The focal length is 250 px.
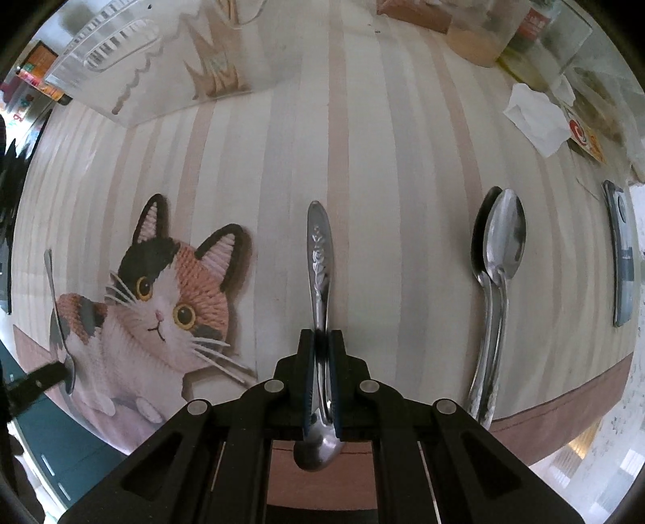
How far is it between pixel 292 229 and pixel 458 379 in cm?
12.7

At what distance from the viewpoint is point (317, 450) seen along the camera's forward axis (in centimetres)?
10.4

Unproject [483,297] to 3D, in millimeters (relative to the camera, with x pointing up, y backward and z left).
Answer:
(-14, -120, -94)

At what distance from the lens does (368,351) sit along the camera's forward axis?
0.123 metres

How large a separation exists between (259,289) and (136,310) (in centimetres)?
9.1

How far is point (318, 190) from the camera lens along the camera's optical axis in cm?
12.8

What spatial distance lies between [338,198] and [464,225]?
0.242ft

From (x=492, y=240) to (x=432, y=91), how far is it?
11.4cm

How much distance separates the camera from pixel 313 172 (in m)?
0.128

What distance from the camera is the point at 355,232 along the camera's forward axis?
126 millimetres

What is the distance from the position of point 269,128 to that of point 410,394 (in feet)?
0.576

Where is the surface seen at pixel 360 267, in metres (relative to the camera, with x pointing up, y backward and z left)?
(0.003, -0.125, -0.021)

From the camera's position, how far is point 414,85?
12.7 cm

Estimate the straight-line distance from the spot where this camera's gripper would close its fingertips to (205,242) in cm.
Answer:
8.5

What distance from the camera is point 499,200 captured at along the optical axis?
3.90 inches

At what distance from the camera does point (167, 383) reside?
127mm

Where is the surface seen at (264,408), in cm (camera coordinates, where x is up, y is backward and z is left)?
(-3.9, -6.4, 1.6)

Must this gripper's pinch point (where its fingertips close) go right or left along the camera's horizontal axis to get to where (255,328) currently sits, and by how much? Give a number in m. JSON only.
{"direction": "left", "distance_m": 0.035}

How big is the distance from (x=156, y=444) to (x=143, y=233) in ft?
0.443

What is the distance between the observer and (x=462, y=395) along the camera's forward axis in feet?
0.387

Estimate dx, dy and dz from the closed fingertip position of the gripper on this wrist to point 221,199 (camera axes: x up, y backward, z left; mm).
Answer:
(79, -1, 57)

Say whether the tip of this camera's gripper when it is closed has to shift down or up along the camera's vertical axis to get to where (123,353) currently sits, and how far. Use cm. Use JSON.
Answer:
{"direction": "down", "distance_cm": 2.0}
